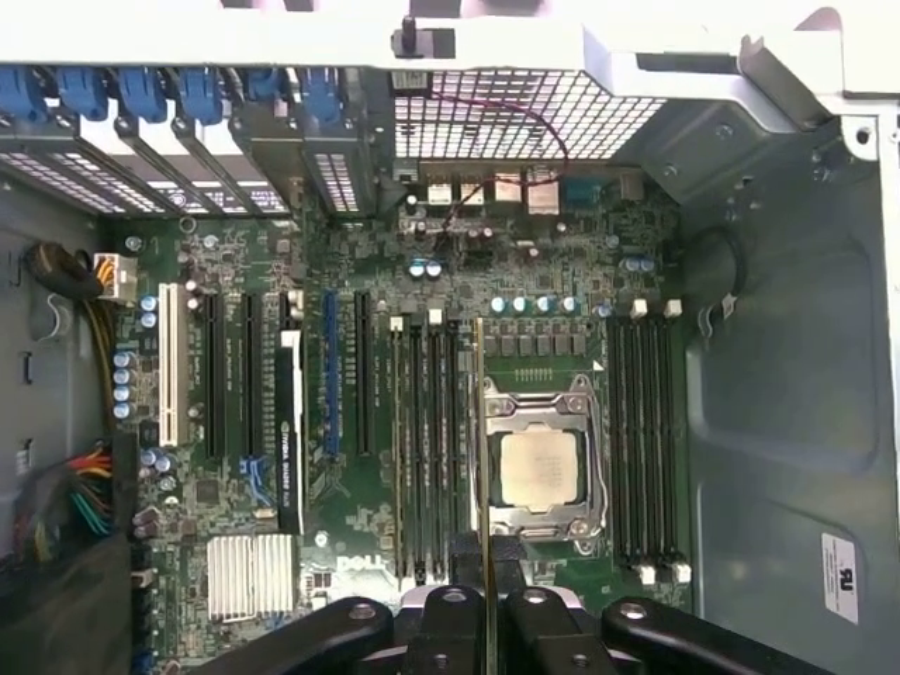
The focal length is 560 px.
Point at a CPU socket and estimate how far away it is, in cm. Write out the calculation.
Position in the image: (549, 488)
Opposite edges: (543, 393), (549, 540)
Span in the image = √((549 − 543)² + (540 − 393)²) = 147 px
Real span ≈ 8.2 cm
Depth = focal length × real span ÷ span in the image = 560 × 8.2 ÷ 147 = 31.2 cm
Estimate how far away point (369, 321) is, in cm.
30.6
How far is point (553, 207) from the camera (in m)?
0.29
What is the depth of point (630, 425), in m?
0.32
